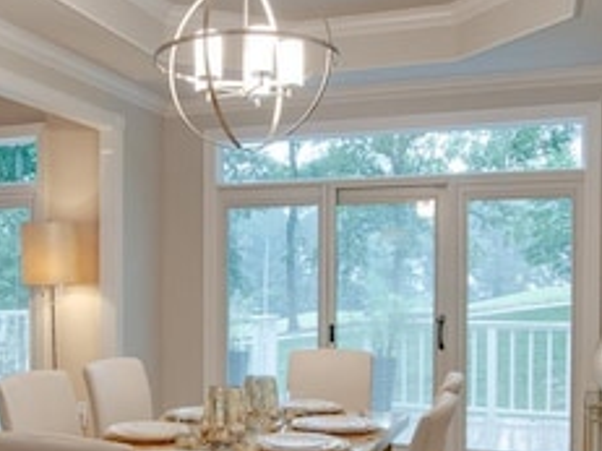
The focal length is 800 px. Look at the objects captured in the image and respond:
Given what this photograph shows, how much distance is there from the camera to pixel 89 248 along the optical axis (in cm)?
550

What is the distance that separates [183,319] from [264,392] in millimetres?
3099

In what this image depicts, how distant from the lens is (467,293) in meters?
5.39

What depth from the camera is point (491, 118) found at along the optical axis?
17.6 feet

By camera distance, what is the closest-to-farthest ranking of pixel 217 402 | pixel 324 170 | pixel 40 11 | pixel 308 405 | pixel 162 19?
pixel 217 402 < pixel 308 405 < pixel 40 11 < pixel 162 19 < pixel 324 170

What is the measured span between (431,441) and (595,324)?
10.5 feet

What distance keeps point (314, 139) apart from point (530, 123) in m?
1.43

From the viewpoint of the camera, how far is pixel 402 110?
217 inches

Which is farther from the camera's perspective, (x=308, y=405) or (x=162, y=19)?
(x=162, y=19)

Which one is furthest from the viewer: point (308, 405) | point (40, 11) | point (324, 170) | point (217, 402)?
point (324, 170)

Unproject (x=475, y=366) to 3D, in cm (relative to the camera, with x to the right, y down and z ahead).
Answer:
(115, 95, 538)

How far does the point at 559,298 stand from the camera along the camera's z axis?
17.3 feet

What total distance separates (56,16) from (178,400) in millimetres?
2934

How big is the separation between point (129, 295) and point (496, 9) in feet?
9.53

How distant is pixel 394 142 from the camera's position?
5.63 m

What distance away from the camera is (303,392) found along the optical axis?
3.74 m

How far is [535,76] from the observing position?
5266mm

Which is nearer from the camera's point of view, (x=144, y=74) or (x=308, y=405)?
(x=308, y=405)

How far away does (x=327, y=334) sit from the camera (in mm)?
5573

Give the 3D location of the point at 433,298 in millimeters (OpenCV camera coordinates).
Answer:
(882, 506, 5461)

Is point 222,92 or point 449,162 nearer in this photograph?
point 222,92

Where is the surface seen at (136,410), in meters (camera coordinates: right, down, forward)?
(-0.73, 0.82, 3.43)

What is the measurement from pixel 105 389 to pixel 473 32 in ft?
9.78
